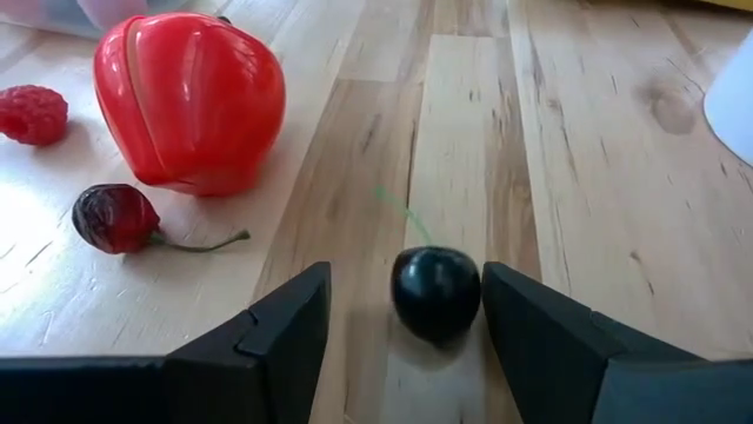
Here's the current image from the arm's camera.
From the camera's view, to sweep the raspberry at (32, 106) away from the gripper, do you sweep to the right?
(a) no (b) yes
(a) no
Using only one horizontal arrow key, which one, right or left, walks a crosshair from the dark cherry at (435, 271) onto the raspberry?
(a) left (b) right
(a) left
If pixels are streamed from the bottom row upward, does the dark cherry at (435, 271) arrive after the raspberry?
(a) no (b) yes
(a) no
